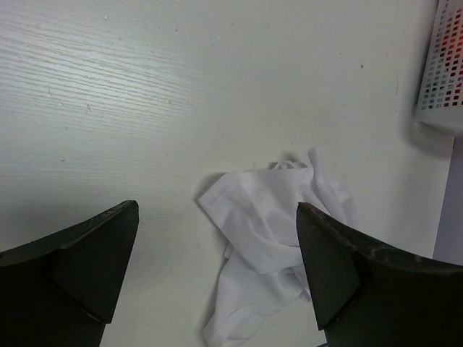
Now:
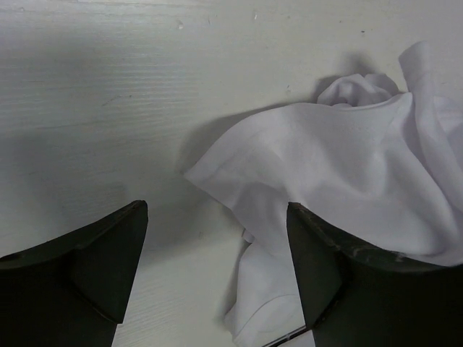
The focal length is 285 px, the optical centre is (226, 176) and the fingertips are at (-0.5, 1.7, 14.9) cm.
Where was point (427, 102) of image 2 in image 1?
[320, 172]
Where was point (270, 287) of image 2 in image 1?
[241, 296]
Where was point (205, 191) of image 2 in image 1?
[207, 211]
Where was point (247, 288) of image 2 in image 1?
[224, 295]
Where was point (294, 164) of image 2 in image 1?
[258, 201]
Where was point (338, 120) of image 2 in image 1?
[278, 175]
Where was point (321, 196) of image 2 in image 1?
[273, 219]
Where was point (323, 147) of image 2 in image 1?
[271, 193]
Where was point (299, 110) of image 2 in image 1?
[259, 172]
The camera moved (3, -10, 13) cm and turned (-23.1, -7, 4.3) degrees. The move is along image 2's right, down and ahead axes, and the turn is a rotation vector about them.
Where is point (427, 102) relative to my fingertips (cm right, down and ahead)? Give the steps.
In image 1: (320, 172)
Lens distortion: small
Corrected for the turn = (320, 172) rotated by (23.1, 7, -4.3) degrees = (368, 36)
Shift in y = 36 - 102 = -66 px
Pixels from centre = 36 - 176 = -140 px
Depth = (focal length * move down - pixels from centre * move ahead) / shift = (285 * (-10) - (-140) * 13) / (-66) = (-2850 - (-1820)) / (-66) = -1030 / (-66) = 15.6 cm
Right of the camera: about 11.2 cm
Down from the camera: about -4.1 cm
From the fingertips = (right, down, depth) - fingertips = (11.2, -4.1, 15.6) - (-0.5, 1.7, 14.9) = (11.7, -5.8, 0.7) cm
Would closing now pinch that exact spot? no
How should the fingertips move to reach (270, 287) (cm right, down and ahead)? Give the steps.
In image 1: (241, 296)
Lens distortion: small
Corrected for the turn = (241, 296) rotated by (23.1, 7, -4.3) degrees = (278, 173)
Shift in y = 173 - 287 = -114 px
Pixels from centre = 173 - 176 = -3 px
Depth = (focal length * move down - pixels from centre * move ahead) / shift = (285 * (-10) - (-3) * 13) / (-114) = (-2850 - (-39)) / (-114) = -2811 / (-114) = 24.7 cm
Right of the camera = (x - centre x) * depth / focal length = (270 - 226) * 24.7 / 285 = 3.8 cm
Down from the camera = (y - centre y) * depth / focal length = (287 - 176) * 24.7 / 285 = 9.6 cm
From the fingertips = (right, down, depth) - fingertips = (3.8, 9.6, 24.7) - (-0.5, 1.7, 14.9) = (4.3, 7.9, 9.8) cm
Would closing now pinch that exact spot? no
